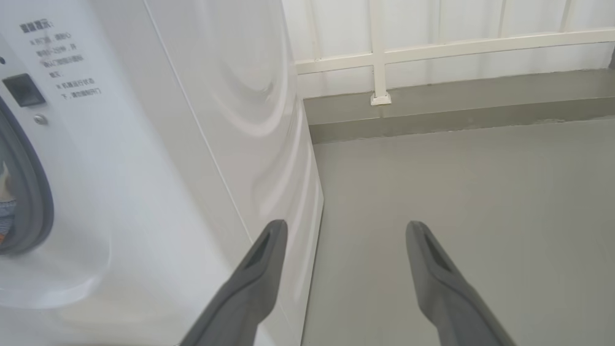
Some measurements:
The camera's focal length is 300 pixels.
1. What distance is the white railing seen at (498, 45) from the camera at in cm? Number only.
100.6
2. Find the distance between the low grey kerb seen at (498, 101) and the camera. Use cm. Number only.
96.9
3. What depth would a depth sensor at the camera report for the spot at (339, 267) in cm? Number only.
61.9
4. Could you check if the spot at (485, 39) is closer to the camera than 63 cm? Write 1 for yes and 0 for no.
0
